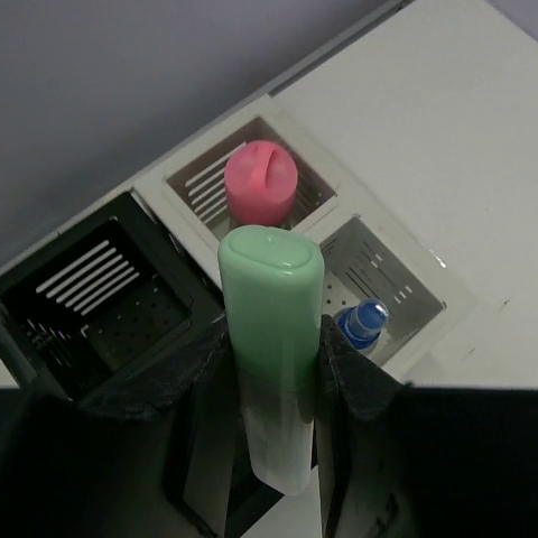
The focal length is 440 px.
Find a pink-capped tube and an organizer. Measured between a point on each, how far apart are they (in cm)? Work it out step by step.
Pink-capped tube: pixel (262, 184), depth ≈ 24.1 cm
Organizer: pixel (430, 325), depth ≈ 24.5 cm
Difference in the image plane ≈ 12.1 cm
Depth difference = 24.5 − 24.1 = 0.4 cm
Total distance = √(difference in the image plane² + depth difference²) = √(12.1² + 0.4²) = 12.1 cm
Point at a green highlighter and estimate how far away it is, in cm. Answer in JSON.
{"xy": [269, 337], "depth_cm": 10.7}
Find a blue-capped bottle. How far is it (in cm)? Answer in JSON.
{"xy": [362, 324], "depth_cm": 22.5}
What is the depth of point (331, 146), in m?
0.43
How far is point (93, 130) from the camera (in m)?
0.38
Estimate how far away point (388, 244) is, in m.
0.26
